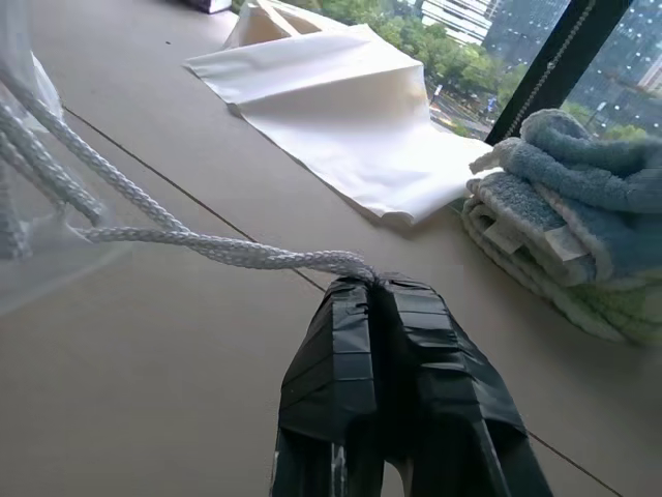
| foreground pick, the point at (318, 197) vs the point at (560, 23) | The point at (318, 197). |
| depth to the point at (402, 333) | 7 centimeters. |
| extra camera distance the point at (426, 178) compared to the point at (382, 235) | 7 centimeters. |
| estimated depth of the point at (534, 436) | 17 centimeters. |
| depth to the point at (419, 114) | 44 centimeters. |
